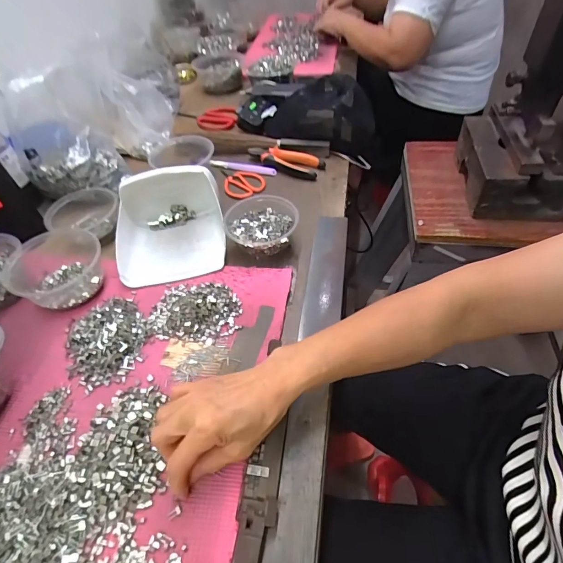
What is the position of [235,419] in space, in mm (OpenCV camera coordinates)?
(-38, 115, 310)

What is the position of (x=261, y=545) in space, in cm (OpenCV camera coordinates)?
(-1.6, 21.2, 30.1)

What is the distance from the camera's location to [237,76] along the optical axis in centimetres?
93.2

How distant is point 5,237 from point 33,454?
304 millimetres

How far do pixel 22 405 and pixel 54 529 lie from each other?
147 mm

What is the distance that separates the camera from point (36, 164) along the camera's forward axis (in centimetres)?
57.9

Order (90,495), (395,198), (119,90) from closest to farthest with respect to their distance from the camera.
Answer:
(90,495) → (119,90) → (395,198)

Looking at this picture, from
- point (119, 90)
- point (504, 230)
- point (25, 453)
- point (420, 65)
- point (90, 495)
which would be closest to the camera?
point (90, 495)

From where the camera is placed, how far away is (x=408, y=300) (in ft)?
1.19

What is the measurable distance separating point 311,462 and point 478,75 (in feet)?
3.82

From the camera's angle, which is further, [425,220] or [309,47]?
[309,47]

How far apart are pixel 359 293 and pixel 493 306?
34.07 inches

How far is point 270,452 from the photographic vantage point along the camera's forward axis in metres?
0.35

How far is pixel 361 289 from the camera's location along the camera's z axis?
1.19 meters

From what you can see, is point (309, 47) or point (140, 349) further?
point (309, 47)

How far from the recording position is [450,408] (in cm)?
50.5

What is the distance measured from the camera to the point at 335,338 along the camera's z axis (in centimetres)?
34.7

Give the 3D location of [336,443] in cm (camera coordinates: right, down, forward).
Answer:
(14.2, 41.5, 94.7)

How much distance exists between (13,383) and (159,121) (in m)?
0.59

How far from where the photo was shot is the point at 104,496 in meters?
0.34

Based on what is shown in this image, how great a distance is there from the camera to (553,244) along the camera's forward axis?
0.30m

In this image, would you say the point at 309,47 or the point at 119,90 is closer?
the point at 119,90

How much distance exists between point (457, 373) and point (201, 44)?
102.5 centimetres
